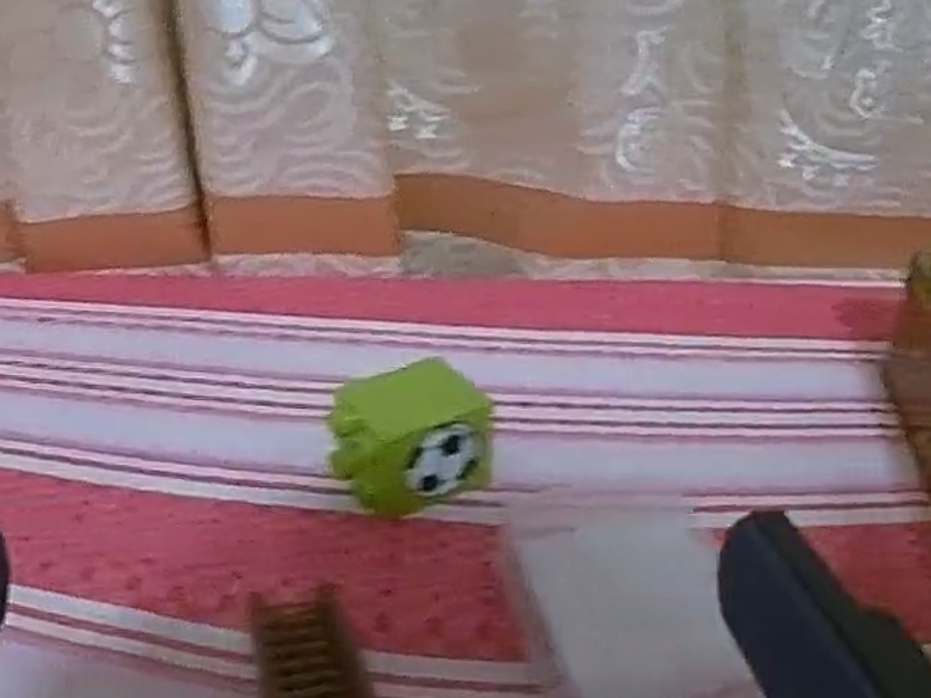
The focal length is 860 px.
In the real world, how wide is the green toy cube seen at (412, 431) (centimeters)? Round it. 5 cm.
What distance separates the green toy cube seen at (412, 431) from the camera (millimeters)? 241 mm.
